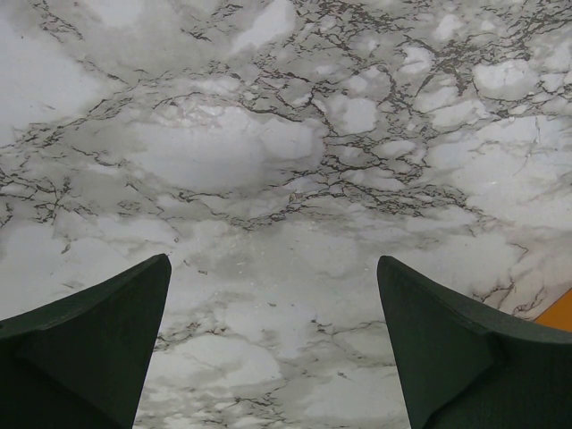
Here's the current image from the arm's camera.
In the real scene, point x=96, y=130 and point x=203, y=137 are separated by six centimetres, point to point.
The distance between the lens and point x=187, y=142 is twenty-one centimetres.
Point x=183, y=383 and point x=410, y=50 are twenty-eight centimetres apart.
From point x=187, y=142 to point x=534, y=38 it is twenty-one centimetres.
The image puts point x=96, y=130 at a depth of twenty-one centimetres.
The nearer to the camera, of point x=183, y=383 and point x=410, y=50, is point x=410, y=50.
Point x=534, y=38 lies at roughly twenty centimetres from the camera.
